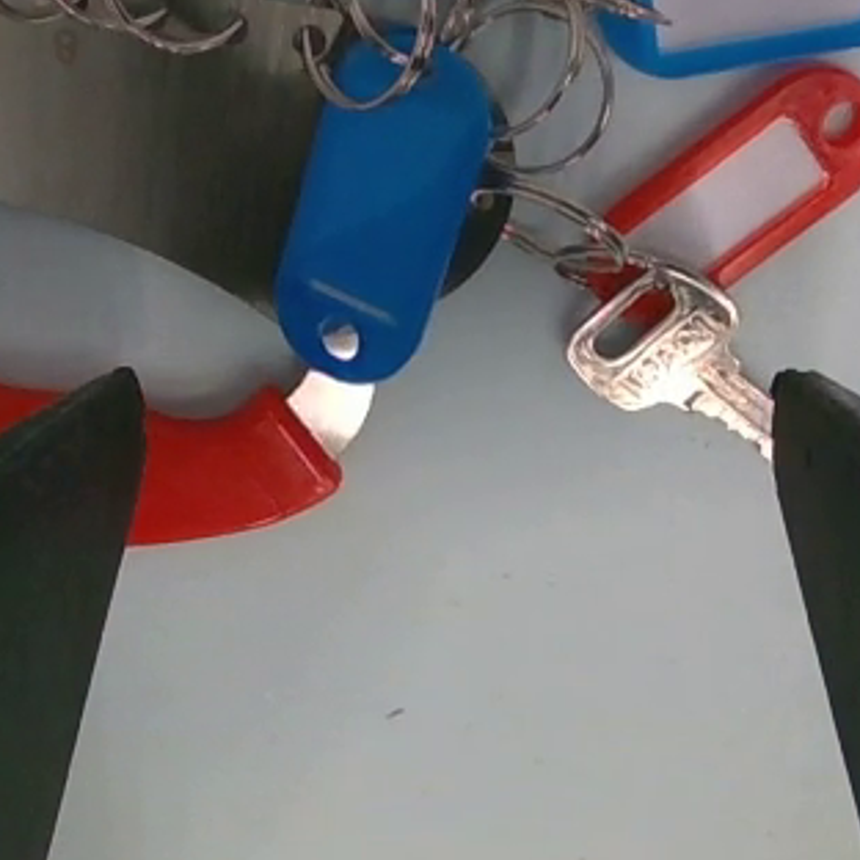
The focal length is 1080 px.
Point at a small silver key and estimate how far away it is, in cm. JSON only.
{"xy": [684, 365], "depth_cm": 16.7}
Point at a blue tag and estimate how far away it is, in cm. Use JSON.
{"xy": [390, 183], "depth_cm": 13.7}
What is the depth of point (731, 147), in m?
0.154
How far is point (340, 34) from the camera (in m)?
0.138
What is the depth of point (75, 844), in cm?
18.9
